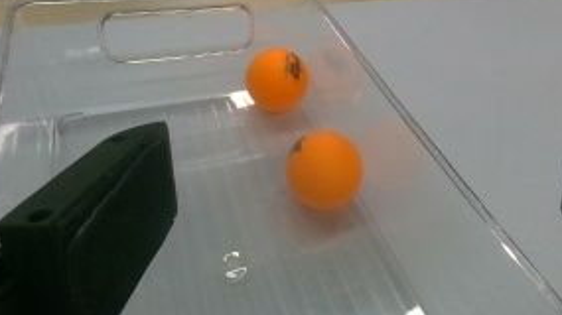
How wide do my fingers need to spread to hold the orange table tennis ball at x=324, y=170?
I'd say 3.8 cm.
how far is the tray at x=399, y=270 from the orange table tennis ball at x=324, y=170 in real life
Close to 6.5 cm.
